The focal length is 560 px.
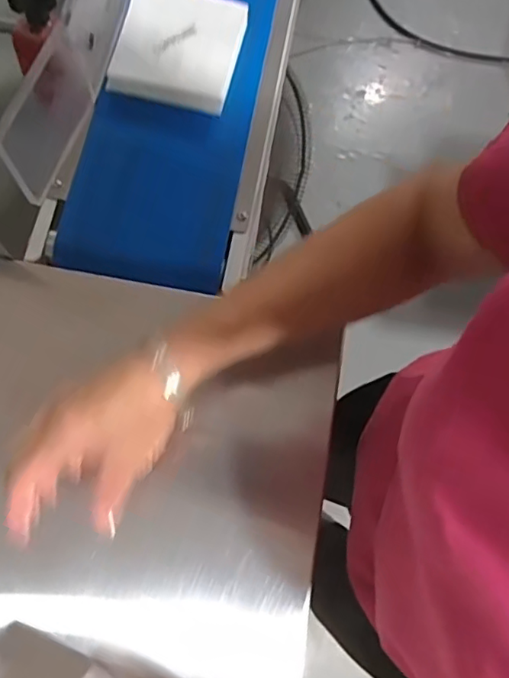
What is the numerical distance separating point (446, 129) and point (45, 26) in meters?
1.338

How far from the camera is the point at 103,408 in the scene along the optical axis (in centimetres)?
34.9

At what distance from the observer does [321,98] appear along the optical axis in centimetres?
153.1

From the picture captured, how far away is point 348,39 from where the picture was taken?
1.627m

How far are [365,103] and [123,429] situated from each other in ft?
4.846

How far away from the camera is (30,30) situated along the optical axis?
48.7cm

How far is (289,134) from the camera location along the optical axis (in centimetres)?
133.8

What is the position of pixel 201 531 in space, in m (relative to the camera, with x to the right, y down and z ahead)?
(-0.086, 0.311, 0.911)

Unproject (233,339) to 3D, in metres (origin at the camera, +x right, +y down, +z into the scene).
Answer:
(-0.014, 0.000, 0.362)

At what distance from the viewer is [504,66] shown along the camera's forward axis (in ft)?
5.414

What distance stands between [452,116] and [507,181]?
57.15 inches

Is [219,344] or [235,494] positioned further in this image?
[235,494]

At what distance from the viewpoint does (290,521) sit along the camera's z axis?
2.990 feet

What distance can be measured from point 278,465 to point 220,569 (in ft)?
0.654

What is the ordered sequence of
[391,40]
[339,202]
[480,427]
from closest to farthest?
[480,427] < [339,202] < [391,40]

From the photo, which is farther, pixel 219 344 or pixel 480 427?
pixel 219 344

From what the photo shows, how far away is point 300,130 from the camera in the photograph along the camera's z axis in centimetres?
133.8

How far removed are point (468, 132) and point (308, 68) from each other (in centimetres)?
47.5

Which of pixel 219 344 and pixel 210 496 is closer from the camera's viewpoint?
pixel 219 344

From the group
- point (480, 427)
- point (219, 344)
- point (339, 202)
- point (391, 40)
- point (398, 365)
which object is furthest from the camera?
point (391, 40)

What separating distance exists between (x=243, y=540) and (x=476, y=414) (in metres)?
0.754

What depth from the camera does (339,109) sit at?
1.558 metres

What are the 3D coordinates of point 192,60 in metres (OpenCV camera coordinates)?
(-0.060, -0.270, 0.536)
